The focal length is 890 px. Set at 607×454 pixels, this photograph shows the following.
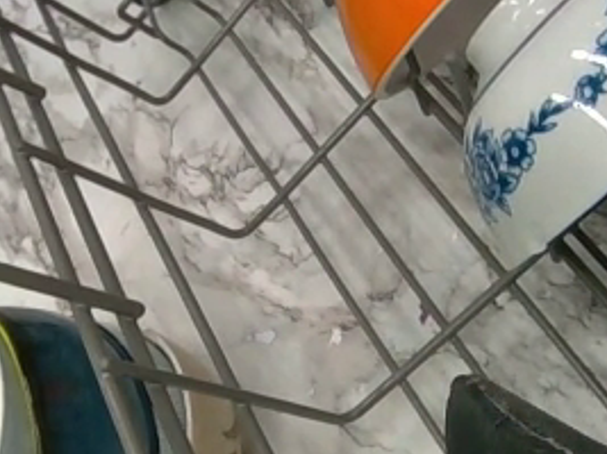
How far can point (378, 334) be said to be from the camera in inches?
15.57

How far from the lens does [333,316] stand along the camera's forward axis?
16.28 inches

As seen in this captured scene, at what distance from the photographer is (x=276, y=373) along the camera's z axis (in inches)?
16.63

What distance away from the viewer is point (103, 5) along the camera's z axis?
616 millimetres

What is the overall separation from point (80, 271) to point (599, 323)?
0.316m

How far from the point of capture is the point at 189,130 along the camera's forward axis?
0.516 meters

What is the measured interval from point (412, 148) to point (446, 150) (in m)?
0.018

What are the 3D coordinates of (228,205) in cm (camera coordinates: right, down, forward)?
(-4.1, -1.1, 47.8)

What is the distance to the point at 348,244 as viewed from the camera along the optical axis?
42.1 cm

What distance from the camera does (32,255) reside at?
576mm

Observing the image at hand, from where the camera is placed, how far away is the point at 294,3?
496 millimetres

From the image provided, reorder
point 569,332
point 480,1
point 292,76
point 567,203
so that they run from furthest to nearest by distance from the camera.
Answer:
point 292,76
point 569,332
point 480,1
point 567,203

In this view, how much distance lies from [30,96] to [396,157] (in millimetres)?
166

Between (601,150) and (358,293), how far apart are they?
0.660 feet

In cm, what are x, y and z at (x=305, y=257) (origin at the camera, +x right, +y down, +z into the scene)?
(0.0, 1.5, 43.4)

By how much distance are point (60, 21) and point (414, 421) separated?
42.2 centimetres

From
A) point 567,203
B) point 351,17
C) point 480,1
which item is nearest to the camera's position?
point 567,203

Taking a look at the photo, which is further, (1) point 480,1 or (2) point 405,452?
(2) point 405,452

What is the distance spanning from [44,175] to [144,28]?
15.0 cm

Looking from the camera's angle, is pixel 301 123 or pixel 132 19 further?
pixel 132 19

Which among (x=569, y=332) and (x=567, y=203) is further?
(x=569, y=332)

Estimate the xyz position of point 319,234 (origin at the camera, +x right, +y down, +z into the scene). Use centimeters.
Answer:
(0.7, 0.4, 43.3)

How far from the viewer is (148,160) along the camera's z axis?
53.2 centimetres
